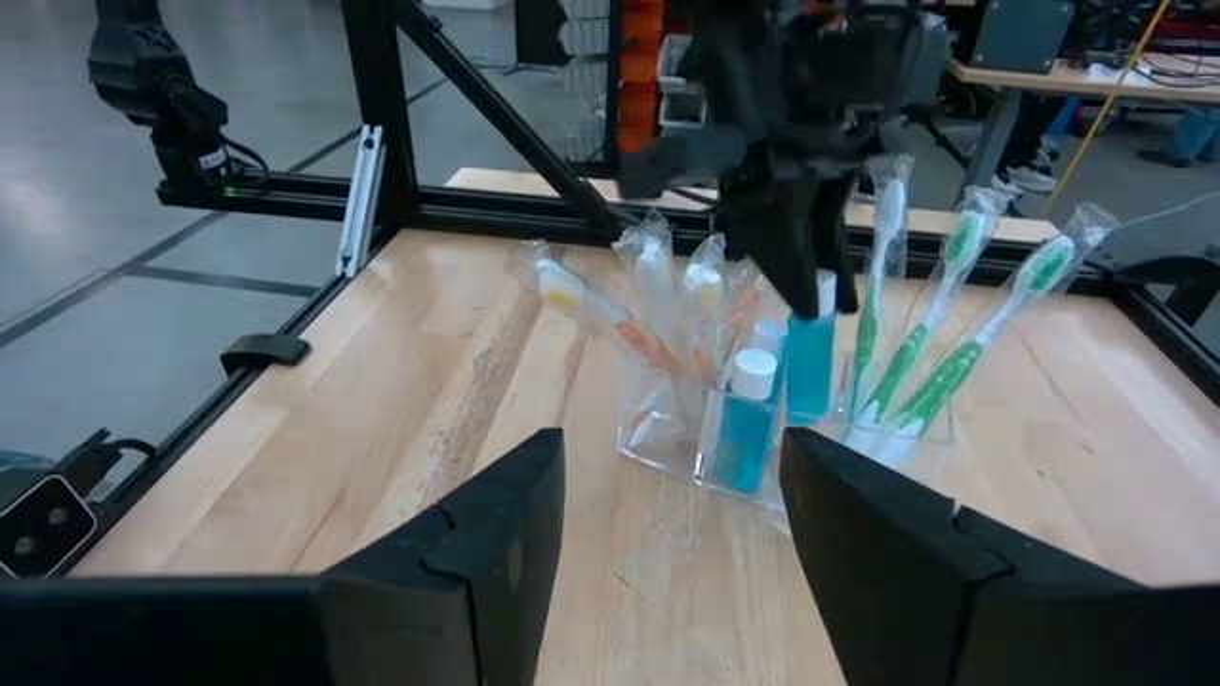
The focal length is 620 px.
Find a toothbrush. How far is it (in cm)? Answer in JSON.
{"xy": [1049, 265], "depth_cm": 30.9}
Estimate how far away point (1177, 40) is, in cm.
200.0
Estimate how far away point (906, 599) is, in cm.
6.9
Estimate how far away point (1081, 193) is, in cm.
281.3
